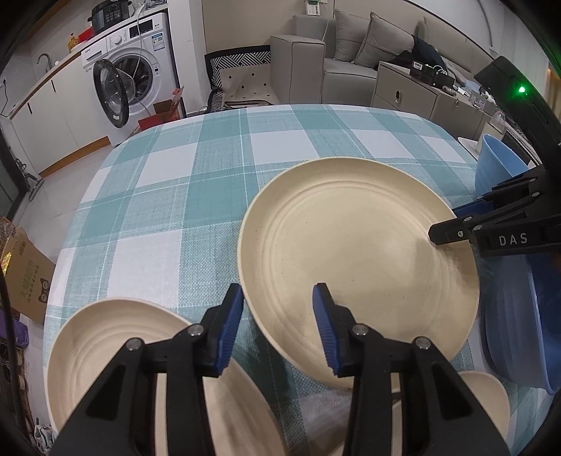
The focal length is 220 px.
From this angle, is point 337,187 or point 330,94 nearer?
point 337,187

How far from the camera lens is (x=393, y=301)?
0.14 m

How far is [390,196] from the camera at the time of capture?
7.60 inches

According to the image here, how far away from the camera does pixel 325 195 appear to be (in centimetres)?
19.3

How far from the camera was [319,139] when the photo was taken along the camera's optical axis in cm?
26.8

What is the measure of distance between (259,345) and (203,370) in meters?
0.07

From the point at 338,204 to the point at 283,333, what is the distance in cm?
12.2

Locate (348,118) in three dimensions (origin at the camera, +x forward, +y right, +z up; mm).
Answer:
(314, 118, 195)

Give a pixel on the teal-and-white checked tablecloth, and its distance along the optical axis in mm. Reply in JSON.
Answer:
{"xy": [196, 182], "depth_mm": 217}

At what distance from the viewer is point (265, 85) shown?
61.12 inches

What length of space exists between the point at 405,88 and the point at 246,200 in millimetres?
913

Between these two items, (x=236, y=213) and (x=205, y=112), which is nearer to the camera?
(x=236, y=213)

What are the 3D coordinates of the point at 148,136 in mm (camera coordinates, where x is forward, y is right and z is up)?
(294, -223, 165)

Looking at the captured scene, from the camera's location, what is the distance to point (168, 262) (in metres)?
0.16

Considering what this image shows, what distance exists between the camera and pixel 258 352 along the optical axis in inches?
4.90

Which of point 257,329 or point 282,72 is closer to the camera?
point 257,329

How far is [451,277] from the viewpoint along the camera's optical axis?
0.460 ft

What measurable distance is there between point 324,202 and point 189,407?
7.05 inches
